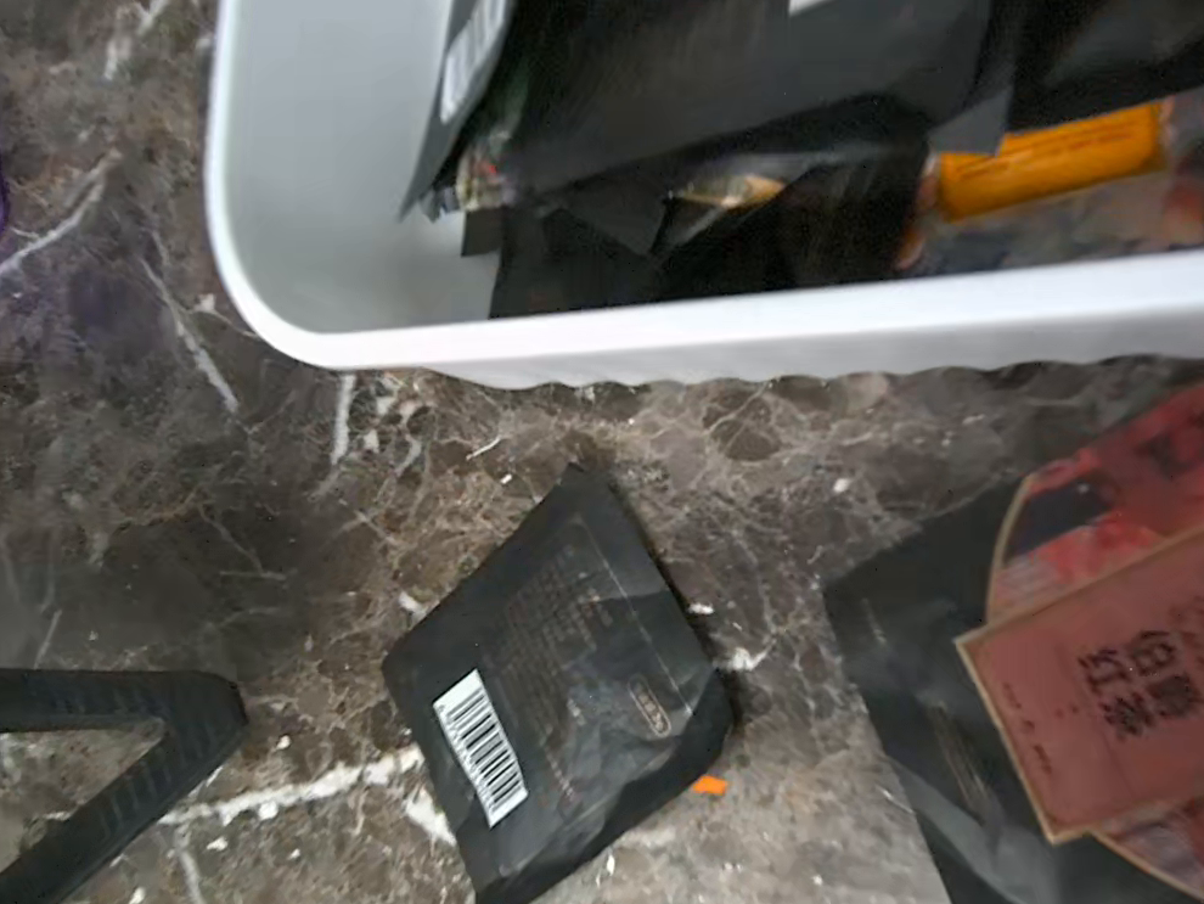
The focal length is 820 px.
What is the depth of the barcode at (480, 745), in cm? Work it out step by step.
Actual span ≈ 3.5 cm
Endpoints: (453, 685), (509, 811)
Span in pixels = √((509 − 453)² + (811 − 685)²) = 138 px
Depth = focal length × actual span ÷ span in pixels = 820 × 3.5 ÷ 138 = 20.8 cm
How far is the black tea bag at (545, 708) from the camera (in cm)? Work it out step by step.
Actual span ≈ 7.7 cm
Endpoints: (458, 586), (630, 828)
Span in pixels = √((630 − 458)² + (828 − 586)²) = 297 px
Depth = focal length × actual span ÷ span in pixels = 820 × 7.7 ÷ 297 = 21.3 cm
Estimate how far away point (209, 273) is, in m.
0.291
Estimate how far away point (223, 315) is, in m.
0.286
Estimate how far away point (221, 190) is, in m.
0.180
